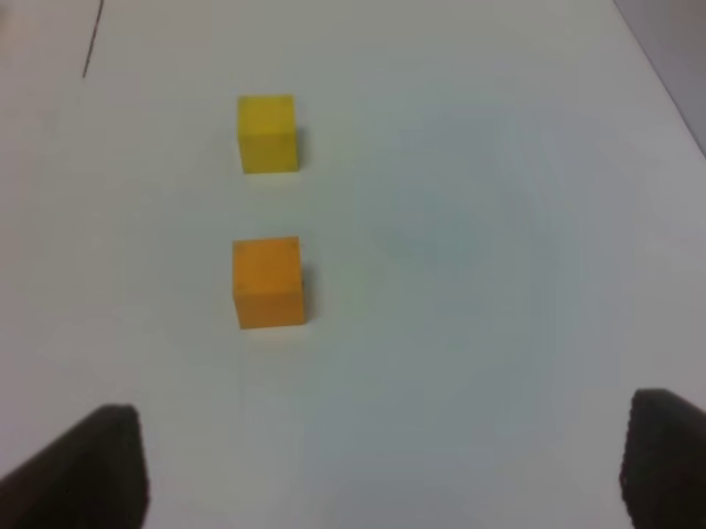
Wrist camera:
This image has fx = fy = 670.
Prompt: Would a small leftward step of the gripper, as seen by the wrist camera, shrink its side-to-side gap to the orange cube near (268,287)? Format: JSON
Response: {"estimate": "yes"}

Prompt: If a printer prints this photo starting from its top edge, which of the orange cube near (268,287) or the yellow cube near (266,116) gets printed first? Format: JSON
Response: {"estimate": "the yellow cube"}

